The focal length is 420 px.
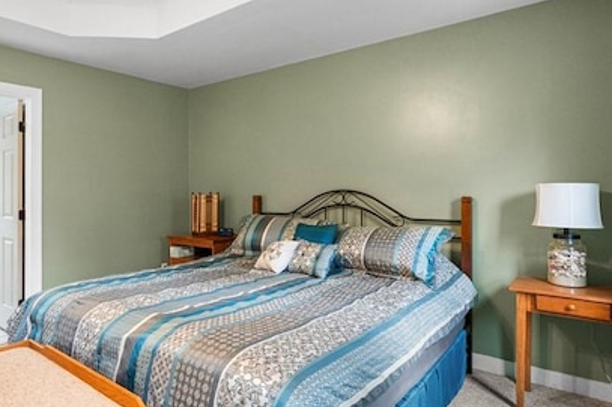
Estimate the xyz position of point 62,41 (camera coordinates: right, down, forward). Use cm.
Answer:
(-197, -131, 316)

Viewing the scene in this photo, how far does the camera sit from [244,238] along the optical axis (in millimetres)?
3547

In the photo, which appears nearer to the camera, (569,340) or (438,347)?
(438,347)

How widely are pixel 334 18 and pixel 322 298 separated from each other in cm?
196

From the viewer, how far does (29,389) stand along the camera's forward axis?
5.11 feet

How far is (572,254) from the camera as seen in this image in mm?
2586

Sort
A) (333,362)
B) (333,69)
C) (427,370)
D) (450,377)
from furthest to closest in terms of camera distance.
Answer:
(333,69) → (450,377) → (427,370) → (333,362)

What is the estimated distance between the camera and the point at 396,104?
347 cm

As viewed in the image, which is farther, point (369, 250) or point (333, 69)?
point (333, 69)

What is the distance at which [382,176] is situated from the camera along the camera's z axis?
357 centimetres

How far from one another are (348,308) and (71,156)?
119 inches

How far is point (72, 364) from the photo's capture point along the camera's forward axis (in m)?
1.77

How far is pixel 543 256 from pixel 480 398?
3.30 feet

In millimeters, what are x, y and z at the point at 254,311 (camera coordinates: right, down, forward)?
(-256, 520, 2042)

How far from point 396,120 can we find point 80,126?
2.89m

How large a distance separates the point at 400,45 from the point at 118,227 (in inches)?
124

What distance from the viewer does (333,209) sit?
385cm

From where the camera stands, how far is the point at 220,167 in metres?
4.60

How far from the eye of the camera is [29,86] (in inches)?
134

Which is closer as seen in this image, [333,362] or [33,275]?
[333,362]

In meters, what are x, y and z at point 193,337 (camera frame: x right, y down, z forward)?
(-0.46, 0.54, 1.68)

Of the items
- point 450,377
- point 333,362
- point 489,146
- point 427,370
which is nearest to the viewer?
point 333,362

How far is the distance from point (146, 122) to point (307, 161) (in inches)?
72.6
